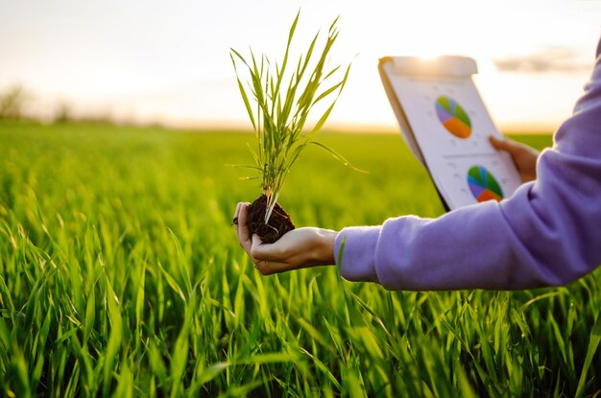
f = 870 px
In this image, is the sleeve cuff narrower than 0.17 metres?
yes
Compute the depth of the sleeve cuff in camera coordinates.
about 1.2 metres
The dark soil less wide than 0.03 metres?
no
